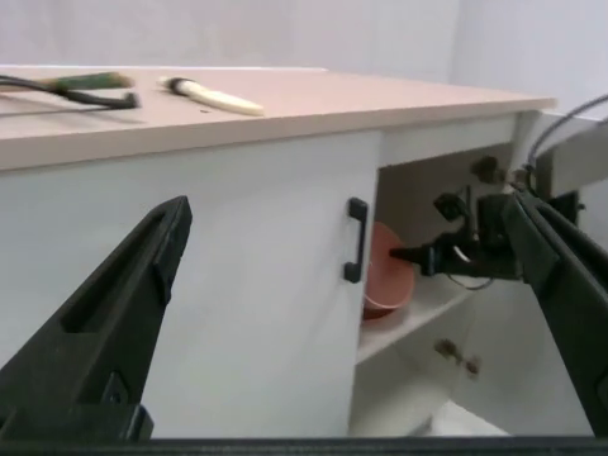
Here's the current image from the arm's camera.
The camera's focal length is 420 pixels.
**Question:** Measure how far the surface at <460, 48> and the surface at <209, 290> are from each other.
**Answer:** Around 1176 mm.

**Question:** Estimate the distance from the camera to the surface at <209, 290>.
**Answer:** Around 362 mm.

**Question:** Can you estimate how far the surface at <223, 348> is from the surface at <96, 222>?
**Answer:** Around 174 mm.

**Question:** How much distance separates the camera from the surface at <460, 48>?
**Answer:** Around 1219 mm.

